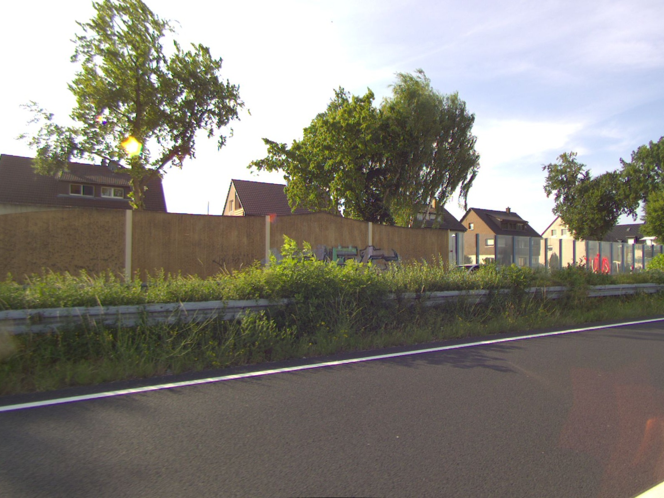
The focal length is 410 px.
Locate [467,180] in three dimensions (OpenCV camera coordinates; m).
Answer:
(9.97, -4.85, 30.03)

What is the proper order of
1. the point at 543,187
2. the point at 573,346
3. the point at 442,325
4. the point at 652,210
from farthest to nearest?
1. the point at 652,210
2. the point at 543,187
3. the point at 442,325
4. the point at 573,346

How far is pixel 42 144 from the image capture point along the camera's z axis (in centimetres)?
2115

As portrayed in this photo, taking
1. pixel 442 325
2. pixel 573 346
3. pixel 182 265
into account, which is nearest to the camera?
pixel 573 346

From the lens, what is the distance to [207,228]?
18416 mm

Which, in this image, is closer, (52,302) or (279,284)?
(52,302)

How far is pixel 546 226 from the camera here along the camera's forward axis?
77344 millimetres

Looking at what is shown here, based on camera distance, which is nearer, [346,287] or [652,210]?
[346,287]

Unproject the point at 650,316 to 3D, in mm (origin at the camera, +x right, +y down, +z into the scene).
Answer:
(7963, 1623, 10103)

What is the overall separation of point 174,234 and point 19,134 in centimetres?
1067

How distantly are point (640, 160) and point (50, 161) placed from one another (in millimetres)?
70881

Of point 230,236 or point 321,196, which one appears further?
point 321,196

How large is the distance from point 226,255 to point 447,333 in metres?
13.3

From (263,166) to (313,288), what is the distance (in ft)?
83.7

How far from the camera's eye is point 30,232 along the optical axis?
15.2 meters

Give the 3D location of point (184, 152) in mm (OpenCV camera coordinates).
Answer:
(-7027, -4440, 19628)

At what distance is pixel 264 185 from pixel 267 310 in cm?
4075

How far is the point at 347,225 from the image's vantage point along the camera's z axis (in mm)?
22081

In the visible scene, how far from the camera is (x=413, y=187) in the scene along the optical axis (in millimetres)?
30140

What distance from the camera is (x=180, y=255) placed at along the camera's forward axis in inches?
703

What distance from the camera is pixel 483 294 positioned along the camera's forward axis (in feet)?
30.5

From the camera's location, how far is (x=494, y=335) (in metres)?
7.30

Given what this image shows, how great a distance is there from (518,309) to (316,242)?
12.9m
